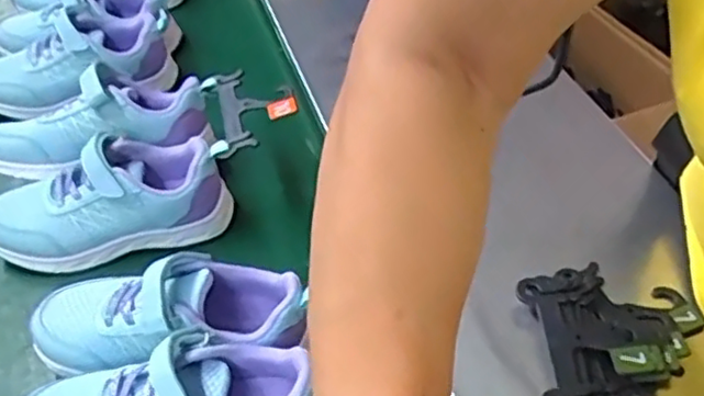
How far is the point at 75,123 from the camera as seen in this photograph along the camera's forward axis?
600mm

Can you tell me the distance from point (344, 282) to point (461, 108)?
84 mm

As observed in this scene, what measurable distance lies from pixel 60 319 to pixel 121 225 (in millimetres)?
101

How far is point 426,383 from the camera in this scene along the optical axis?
266mm

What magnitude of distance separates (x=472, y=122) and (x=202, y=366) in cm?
22.9

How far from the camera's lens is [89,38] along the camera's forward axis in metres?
0.706

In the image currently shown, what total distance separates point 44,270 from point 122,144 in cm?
11.6

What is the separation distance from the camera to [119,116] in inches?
23.24

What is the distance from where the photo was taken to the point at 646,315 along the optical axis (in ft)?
1.574

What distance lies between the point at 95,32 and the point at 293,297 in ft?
1.357

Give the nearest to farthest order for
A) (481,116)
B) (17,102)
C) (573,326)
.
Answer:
1. (481,116)
2. (573,326)
3. (17,102)

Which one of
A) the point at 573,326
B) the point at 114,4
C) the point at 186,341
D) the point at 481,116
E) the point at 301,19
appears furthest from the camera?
the point at 301,19

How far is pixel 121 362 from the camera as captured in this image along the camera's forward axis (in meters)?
0.464

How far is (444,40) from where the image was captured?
0.278 meters

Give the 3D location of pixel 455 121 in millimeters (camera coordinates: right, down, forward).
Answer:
(42, -31, 292)

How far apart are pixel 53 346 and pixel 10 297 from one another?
11.5 cm

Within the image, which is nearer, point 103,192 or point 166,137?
point 103,192

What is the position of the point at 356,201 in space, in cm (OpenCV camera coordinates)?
(0.2, 0.1, 29.1)

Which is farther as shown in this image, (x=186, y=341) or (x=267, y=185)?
(x=267, y=185)

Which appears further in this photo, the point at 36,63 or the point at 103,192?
the point at 36,63

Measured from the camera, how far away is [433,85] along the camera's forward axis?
0.929 feet

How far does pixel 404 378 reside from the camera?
10.23 inches

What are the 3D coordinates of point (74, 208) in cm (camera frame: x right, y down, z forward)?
(-21.4, 0.9, 55.6)
